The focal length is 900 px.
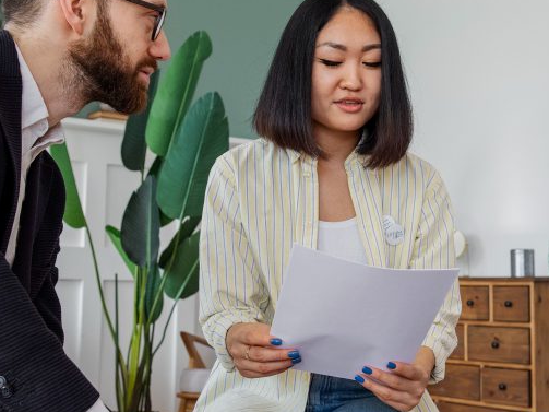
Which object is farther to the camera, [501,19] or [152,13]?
[501,19]

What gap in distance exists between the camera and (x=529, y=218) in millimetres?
4488

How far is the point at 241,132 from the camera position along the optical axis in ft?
16.5

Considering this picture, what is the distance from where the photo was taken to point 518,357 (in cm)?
378

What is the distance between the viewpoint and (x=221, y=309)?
1.56 metres

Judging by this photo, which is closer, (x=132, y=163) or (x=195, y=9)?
(x=132, y=163)

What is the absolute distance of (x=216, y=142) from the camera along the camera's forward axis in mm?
3505

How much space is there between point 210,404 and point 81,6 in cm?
70

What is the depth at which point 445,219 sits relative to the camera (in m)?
1.70

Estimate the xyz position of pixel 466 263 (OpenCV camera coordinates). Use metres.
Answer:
(1.05, 0.32, 4.84)

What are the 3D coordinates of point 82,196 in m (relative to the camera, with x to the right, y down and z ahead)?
(-0.92, -0.05, 4.39)

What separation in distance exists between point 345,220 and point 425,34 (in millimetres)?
3873

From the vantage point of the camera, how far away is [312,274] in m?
1.25

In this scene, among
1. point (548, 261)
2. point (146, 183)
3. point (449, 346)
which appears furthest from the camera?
point (548, 261)

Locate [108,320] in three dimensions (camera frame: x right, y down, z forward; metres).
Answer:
(-0.66, 0.46, 3.66)

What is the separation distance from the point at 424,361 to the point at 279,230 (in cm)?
34

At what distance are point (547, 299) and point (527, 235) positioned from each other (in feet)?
2.77

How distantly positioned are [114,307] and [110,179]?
2.07 feet

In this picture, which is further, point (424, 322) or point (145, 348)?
point (145, 348)

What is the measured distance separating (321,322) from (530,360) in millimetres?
2647

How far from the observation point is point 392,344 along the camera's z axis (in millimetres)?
1366

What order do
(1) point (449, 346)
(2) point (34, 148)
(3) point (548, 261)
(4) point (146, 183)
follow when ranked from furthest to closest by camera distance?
1. (3) point (548, 261)
2. (4) point (146, 183)
3. (1) point (449, 346)
4. (2) point (34, 148)

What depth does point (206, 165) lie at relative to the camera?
3500 mm
